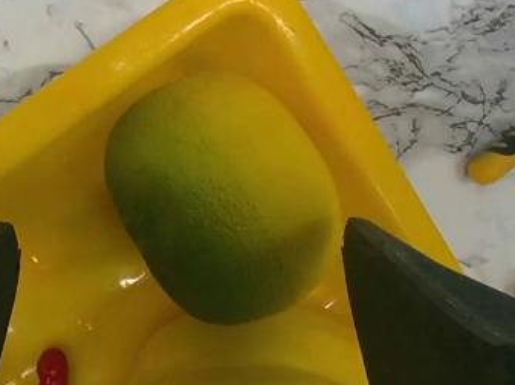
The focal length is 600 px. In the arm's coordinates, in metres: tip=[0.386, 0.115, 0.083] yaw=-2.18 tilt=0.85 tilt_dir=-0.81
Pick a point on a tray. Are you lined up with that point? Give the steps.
Tray: at (262, 23)
Where the gripper would land, going straight down: (178, 235)
Error right in the picture ≈ 0.024 m
Error up in the picture ≈ 0.053 m
Picture right, in the arm's axes = (cos(yaw), sin(yaw)) = (cos(-2.18), sin(-2.18)) = (-0.572, -0.820)
Picture up, in the arm's axes = (-sin(yaw), cos(yaw)) = (0.820, -0.572)
Move = error right × picture right + error up × picture up = 0.024 × (-0.572, -0.820) + 0.053 × (0.820, -0.572) = (0.030, -0.050) m
New position = tip + move = (0.386, 0.115) + (0.030, -0.050) = (0.416, 0.065) m
Distance to move = √(0.030² + (-0.050)²) = 0.058 m
Lined up (within 0.02 m)? 0.058 ≥ 0.02, so no
